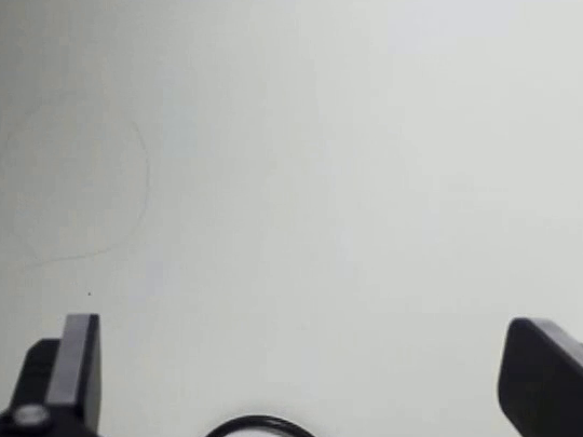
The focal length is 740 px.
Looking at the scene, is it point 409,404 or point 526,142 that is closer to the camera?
point 526,142

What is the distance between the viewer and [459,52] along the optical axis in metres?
0.356

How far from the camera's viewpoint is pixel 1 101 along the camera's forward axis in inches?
14.23

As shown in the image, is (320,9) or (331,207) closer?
(320,9)

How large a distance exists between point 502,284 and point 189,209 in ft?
0.528

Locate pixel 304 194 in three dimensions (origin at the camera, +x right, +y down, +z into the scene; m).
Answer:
(0.005, -0.012, 0.379)

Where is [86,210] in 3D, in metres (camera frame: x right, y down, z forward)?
(-0.109, -0.004, 0.382)

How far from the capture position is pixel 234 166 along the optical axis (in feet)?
1.228

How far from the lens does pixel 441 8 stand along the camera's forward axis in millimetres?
349

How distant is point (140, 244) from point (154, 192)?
0.031 m

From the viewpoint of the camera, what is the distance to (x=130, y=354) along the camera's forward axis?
0.413 m

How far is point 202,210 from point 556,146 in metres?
0.168

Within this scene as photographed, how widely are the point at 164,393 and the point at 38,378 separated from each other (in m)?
0.310

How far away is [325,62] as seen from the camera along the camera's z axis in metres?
0.357

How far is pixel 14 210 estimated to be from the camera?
0.382m

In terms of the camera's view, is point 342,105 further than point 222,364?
No

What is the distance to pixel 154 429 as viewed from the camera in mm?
431
